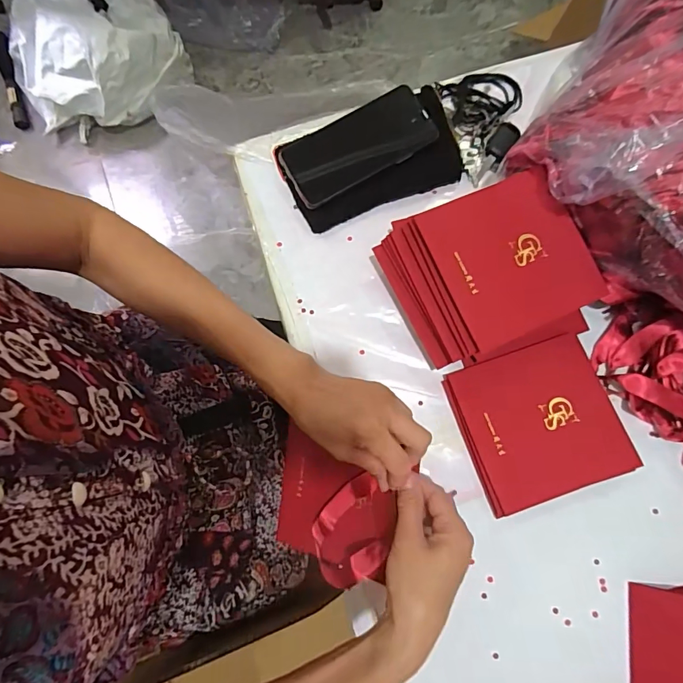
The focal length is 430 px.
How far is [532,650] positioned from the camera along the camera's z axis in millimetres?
397

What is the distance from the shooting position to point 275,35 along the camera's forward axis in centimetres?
137.5

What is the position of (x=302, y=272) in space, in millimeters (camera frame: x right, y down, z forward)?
(-43, -77, 477)

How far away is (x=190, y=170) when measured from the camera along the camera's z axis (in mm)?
1397

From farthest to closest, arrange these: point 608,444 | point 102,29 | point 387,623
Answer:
point 102,29 → point 608,444 → point 387,623

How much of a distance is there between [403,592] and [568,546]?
201 millimetres

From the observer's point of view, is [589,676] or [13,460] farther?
[589,676]

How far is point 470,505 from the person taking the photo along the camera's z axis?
41.9 cm

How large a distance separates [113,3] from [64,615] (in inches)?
66.33

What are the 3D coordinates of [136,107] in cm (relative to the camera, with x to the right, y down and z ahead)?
(-65.0, -74.1, 135.5)

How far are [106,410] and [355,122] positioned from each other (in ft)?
1.260

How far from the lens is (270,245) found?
0.481m

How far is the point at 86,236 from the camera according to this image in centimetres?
32.0

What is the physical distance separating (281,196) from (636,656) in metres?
0.581

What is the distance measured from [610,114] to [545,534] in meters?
0.379

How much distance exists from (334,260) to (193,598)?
0.372 metres

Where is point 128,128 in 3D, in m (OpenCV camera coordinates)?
(-0.699, -0.699, 1.406)

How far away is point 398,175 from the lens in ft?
1.569

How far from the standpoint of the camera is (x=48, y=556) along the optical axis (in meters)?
0.206

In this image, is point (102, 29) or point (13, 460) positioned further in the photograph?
point (102, 29)

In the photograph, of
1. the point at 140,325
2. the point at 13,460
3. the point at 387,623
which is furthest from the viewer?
the point at 140,325

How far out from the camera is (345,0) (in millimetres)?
1436

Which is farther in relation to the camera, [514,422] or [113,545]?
[514,422]
